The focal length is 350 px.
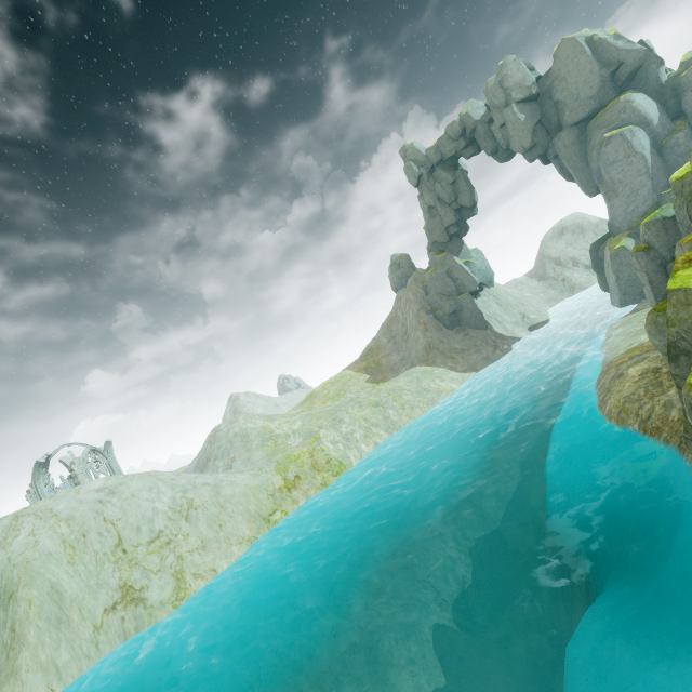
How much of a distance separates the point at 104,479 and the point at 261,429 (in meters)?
12.4

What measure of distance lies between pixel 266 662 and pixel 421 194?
5020cm

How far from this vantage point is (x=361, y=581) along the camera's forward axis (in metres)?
19.4

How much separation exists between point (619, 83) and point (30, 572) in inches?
2245

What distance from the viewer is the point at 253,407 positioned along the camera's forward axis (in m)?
77.6

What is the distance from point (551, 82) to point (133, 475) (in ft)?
170

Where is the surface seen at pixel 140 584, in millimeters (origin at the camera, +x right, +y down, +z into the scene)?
(-11413, 13211, 19172)

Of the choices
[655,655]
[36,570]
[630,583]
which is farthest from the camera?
[36,570]

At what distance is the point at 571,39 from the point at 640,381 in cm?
3783

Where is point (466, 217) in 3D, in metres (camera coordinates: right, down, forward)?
(16.32, -17.35, 46.84)

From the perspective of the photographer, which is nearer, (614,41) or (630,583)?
(630,583)

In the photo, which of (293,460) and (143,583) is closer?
(143,583)

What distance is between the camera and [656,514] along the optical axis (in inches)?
416

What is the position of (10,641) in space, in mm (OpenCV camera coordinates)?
(-16192, 14263, 16688)

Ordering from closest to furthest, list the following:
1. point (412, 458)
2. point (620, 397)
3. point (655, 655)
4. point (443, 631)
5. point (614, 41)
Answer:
point (655, 655) < point (620, 397) < point (443, 631) < point (412, 458) < point (614, 41)

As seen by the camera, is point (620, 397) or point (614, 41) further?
point (614, 41)

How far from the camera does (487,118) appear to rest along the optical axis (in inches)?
1559

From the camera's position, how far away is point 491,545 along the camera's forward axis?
2138 centimetres

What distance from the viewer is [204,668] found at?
1574cm

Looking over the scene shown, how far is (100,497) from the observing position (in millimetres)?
22141

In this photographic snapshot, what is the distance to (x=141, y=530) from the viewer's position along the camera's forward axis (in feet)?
69.9

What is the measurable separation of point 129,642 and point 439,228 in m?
49.7

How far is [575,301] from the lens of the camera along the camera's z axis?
57562mm
